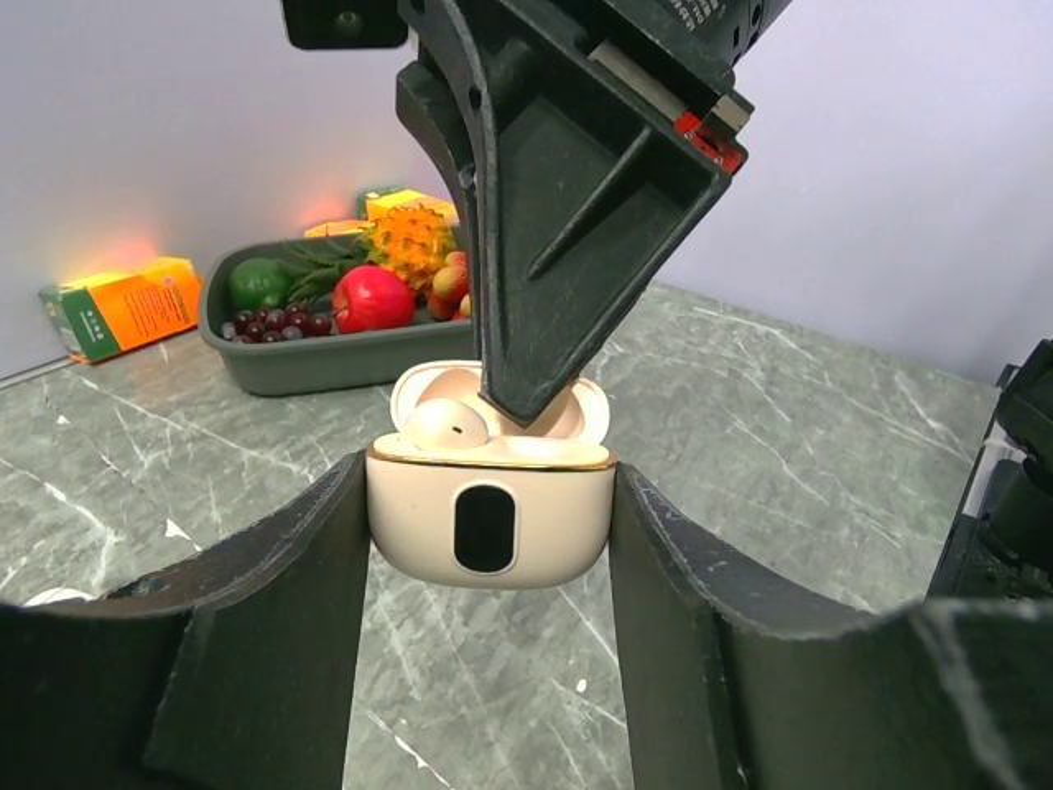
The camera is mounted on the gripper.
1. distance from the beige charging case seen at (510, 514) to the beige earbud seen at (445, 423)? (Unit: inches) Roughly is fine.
Roughly 1 inch
